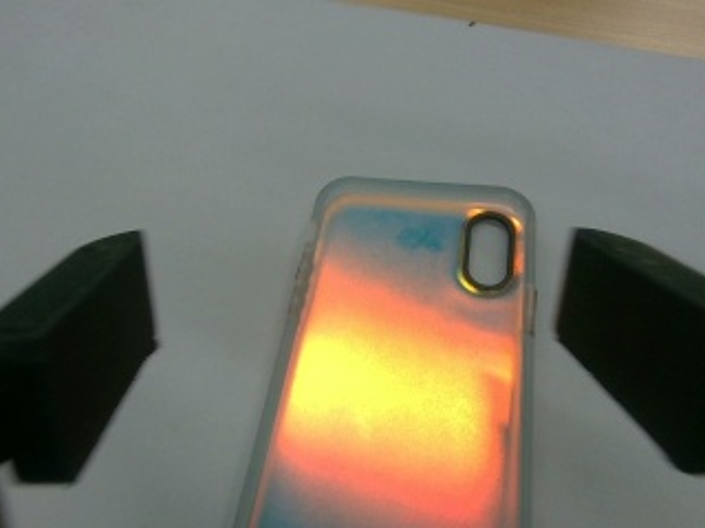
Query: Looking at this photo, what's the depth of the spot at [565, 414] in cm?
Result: 14.1 cm
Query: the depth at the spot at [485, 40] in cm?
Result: 22.1 cm
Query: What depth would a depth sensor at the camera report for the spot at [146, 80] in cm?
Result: 22.7 cm
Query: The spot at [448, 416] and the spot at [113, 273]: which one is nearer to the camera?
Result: the spot at [113, 273]
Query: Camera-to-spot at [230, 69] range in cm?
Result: 22.7 cm
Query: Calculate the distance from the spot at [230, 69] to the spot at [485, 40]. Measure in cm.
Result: 12.0 cm
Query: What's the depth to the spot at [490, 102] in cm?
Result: 20.3 cm
